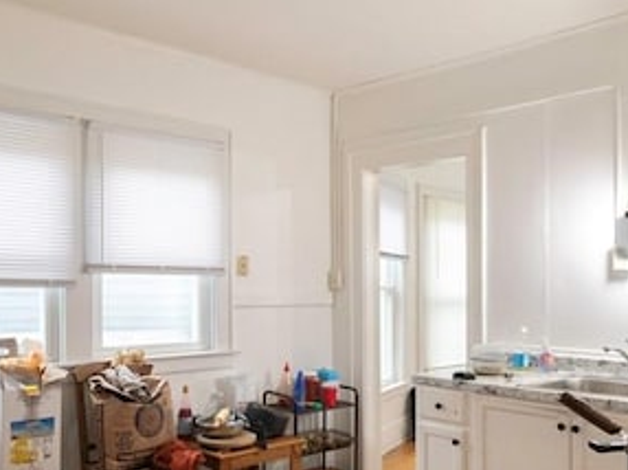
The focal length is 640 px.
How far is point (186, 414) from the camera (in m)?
3.547
